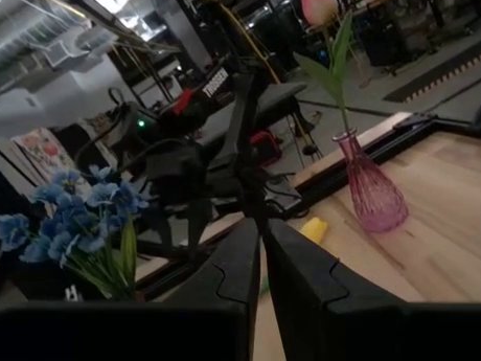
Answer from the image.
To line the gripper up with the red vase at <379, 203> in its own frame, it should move 7 in to the right and 6 in down.
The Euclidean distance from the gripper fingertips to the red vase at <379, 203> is 15 in.
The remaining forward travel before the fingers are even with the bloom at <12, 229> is 7 in.
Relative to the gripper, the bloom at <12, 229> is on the left.
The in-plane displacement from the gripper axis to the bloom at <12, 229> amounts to 9 in to the left and 4 in down.
